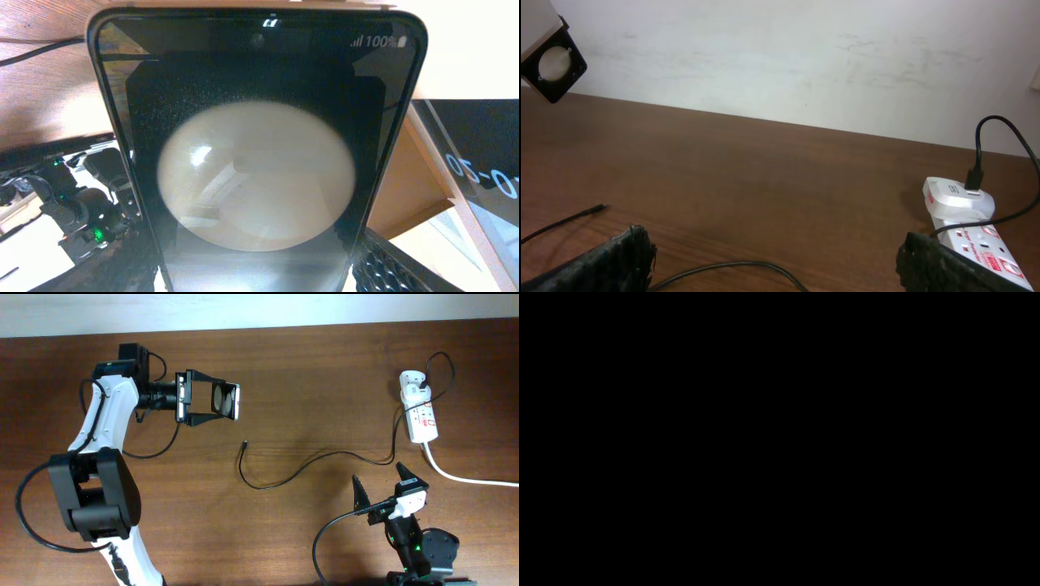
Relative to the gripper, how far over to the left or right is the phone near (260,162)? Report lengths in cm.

right 0.1

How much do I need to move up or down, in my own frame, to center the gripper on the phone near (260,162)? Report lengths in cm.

up 3.7

